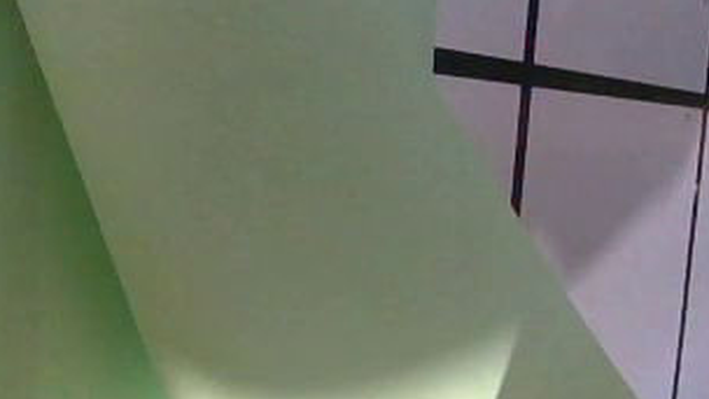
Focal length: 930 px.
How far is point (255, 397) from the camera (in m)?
0.088
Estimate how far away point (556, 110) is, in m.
0.171
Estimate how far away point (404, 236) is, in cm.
8.7
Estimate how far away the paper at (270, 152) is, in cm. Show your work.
Actual span ≈ 3.4 cm
Opposite edges: (98, 217), (439, 89)
Span in the image = sqrt((439 - 98)^2 + (217 - 89)^2) = 364 px
Distance from the camera = focal length * actual span / span in the image = 930 * 3.4 / 364 = 8.7 cm
